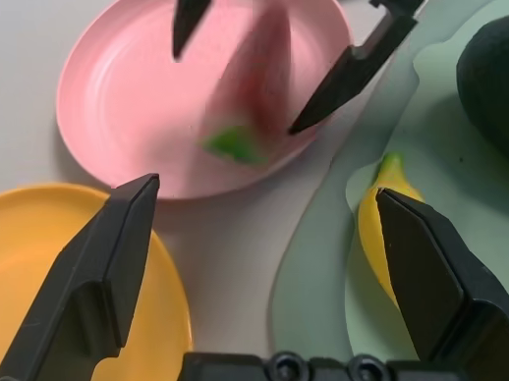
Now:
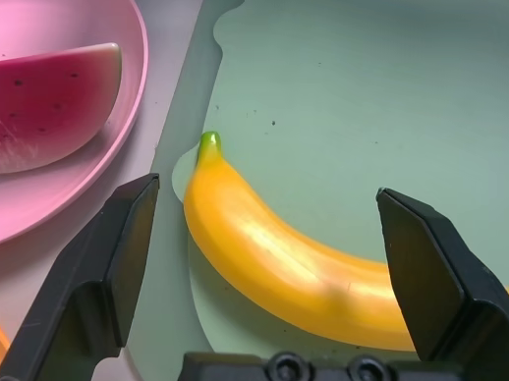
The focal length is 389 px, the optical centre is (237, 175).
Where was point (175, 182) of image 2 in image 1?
[349, 193]
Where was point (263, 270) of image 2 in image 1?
hidden
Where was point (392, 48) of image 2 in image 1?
out of view
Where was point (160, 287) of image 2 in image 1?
[314, 285]
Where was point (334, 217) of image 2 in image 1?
out of view
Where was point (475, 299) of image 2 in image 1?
on the gripper
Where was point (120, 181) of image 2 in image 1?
[295, 179]
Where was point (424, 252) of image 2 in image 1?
on the gripper
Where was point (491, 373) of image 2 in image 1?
on the gripper
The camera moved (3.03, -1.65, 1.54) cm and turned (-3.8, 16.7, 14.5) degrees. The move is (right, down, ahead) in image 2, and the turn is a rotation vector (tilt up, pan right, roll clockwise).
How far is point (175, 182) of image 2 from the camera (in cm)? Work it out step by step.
Match in image 1: (349, 193)
Lens distortion: small
Without the rotation = (349, 193) rotated by (3.8, -16.7, -14.5) degrees = (232, 154)
Parallax in x = 232 - 175 = 57 px
Pixels from centre = 232 - 237 = -5 px
Depth = (focal length * move right - pixels from centre * move ahead) / parallax = (389 * 3.03 - (-5) * 1.54) / 57 = (1178.67 - (-7.7)) / 57 = 1186.37 / 57 = 20.8 cm
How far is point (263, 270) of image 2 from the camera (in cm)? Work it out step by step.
Match in image 1: hidden, so can't triangulate
Depth ≈ 16.0 cm
